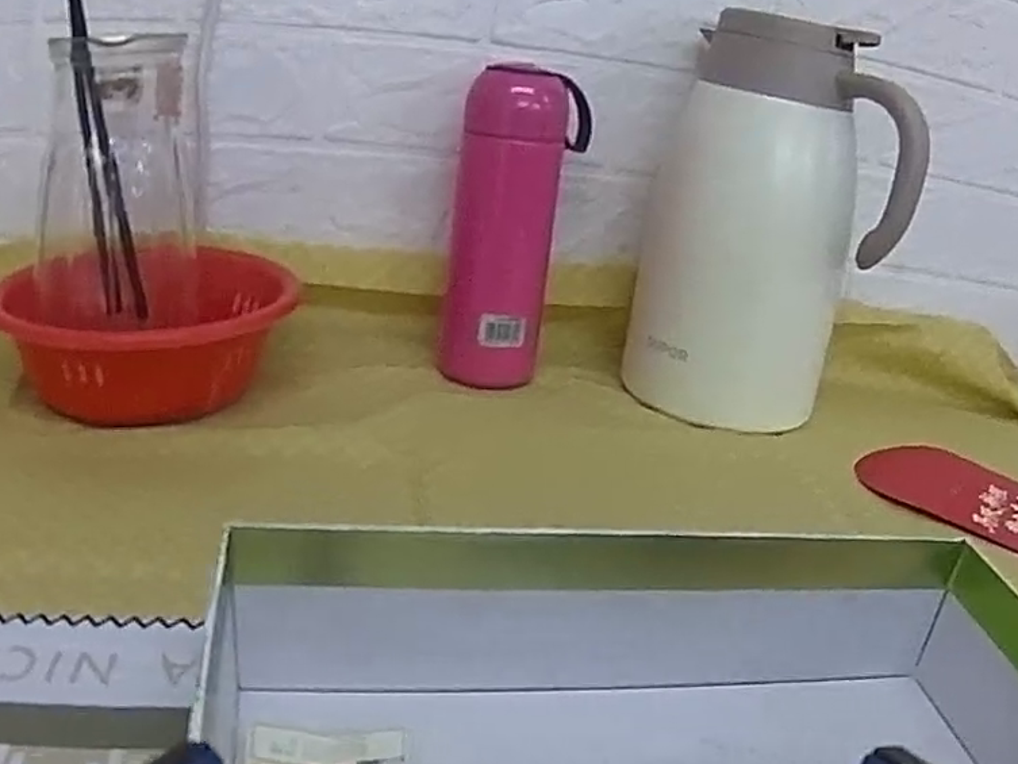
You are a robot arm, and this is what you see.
For my lab report, what is the width of the pink flask at (513, 152) in centimeters?
6.2 cm

ok so the green-rimmed box at (565, 683) and the red envelope at (933, 482), which one is further away from the camera in this shot
The red envelope

Distance from camera: which is greater, the pink flask at (513, 152) or the red basket at (145, 371)?
The pink flask

